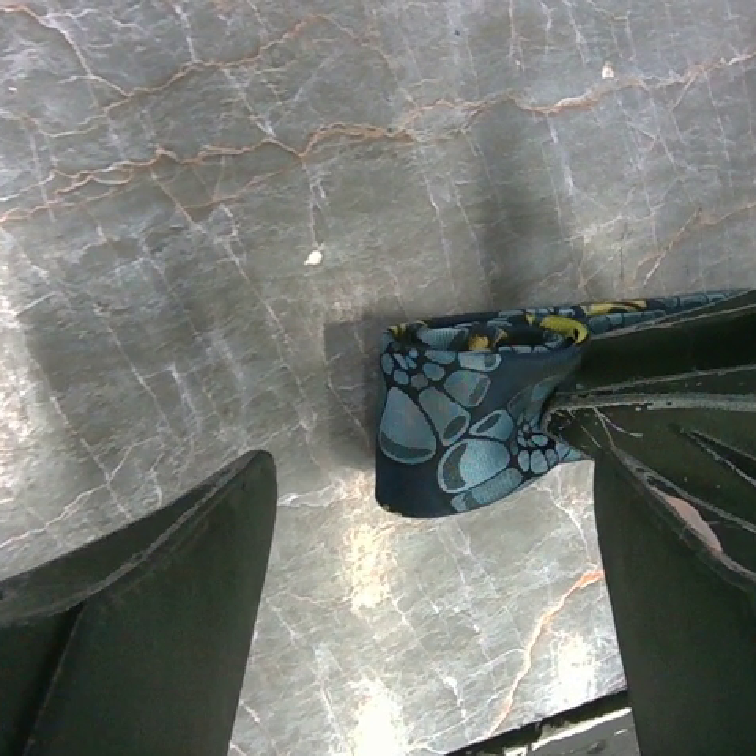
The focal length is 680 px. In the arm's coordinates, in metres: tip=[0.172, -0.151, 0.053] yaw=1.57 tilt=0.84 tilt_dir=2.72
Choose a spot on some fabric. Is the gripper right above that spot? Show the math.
Fabric: at (473, 369)
Where the gripper would land: (409, 451)
Error right in the image ≈ 0.014 m
Error up in the image ≈ 0.020 m
Image right, in the arm's axes = (cos(yaw), sin(yaw)) = (cos(1.57), sin(1.57)) = (0.001, 1.000)
Image up, in the arm's axes = (-sin(yaw), cos(yaw)) = (-1.000, 0.001)
Move = error right × image right + error up × image up = 0.014 × (0.001, 1.000) + 0.020 × (-1.000, 0.001) = (-0.020, 0.014) m
New position = tip + move = (0.172, -0.151) + (-0.020, 0.014) = (0.152, -0.137) m
Distance to move = √((-0.020)² + 0.014²) = 0.024 m
Lined up (within 0.02 m)? 0.024 ≥ 0.02, so no
